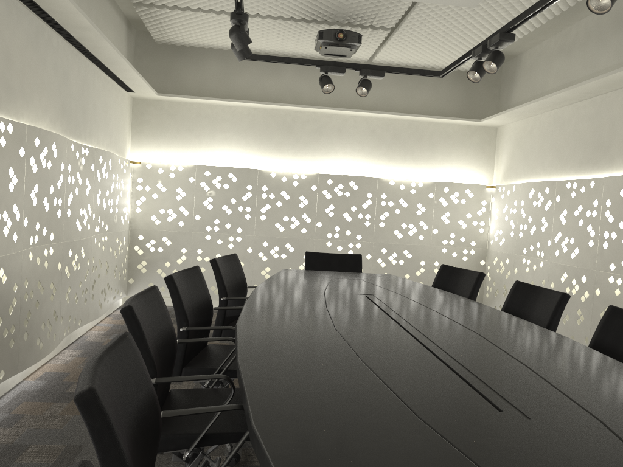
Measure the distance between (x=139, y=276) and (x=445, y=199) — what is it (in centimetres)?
313

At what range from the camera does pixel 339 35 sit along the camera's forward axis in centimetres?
393

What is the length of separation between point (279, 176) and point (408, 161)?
53.0 inches

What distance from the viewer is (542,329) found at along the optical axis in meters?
2.12

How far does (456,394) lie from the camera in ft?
4.21

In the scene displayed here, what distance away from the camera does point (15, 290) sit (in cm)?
275

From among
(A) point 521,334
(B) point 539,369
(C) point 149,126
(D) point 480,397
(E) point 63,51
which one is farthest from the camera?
(C) point 149,126

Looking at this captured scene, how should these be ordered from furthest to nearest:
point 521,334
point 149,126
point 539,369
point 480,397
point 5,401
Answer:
point 149,126
point 5,401
point 521,334
point 539,369
point 480,397

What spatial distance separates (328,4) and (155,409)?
10.6ft

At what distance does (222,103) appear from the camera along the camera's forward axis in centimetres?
524

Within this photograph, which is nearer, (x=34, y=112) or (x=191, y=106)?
(x=34, y=112)

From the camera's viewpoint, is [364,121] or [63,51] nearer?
[63,51]

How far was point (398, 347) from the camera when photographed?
169 cm

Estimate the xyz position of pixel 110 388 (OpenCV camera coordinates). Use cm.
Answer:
(-39, 30, 104)

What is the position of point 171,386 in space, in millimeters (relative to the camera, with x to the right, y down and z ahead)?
(-804, 877, 3093)

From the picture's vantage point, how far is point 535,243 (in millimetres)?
4629

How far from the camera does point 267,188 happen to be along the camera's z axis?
5284 millimetres

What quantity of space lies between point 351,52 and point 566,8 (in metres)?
1.48

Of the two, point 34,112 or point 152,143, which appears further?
point 152,143

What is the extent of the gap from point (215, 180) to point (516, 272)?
9.91 ft

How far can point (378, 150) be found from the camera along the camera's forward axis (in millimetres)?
5514

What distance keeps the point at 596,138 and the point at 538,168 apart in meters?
0.82

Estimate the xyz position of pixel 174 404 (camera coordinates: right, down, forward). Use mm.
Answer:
(-466, 583, 1843)
